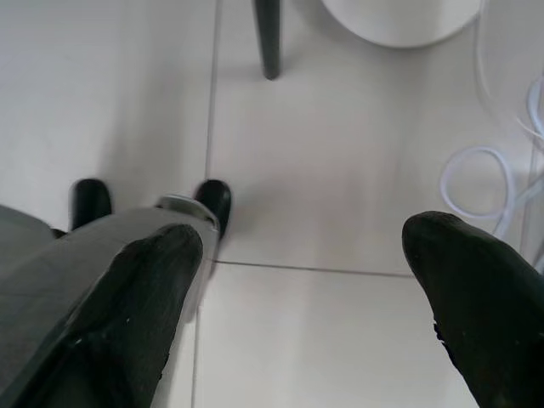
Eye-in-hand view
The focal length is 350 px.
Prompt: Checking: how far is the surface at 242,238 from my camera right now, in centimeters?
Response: 60.2

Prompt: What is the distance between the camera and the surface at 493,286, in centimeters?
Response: 6.6

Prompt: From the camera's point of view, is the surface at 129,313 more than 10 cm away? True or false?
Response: false

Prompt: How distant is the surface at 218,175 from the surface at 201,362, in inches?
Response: 13.4

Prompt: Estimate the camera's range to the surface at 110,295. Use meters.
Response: 0.063

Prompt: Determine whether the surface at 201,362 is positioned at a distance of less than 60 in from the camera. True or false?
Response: true

